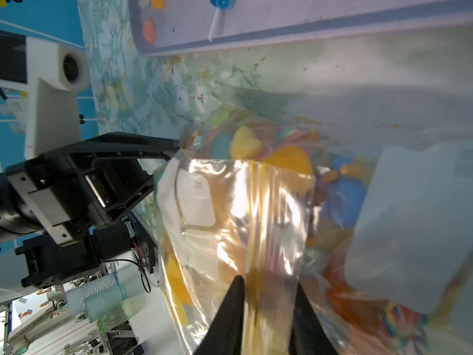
(1) In this image, how far are the gripper's fingertips from the ziploc bag seen at <233, 207>? Report lengths in metres.
Solution: Approximately 0.038m
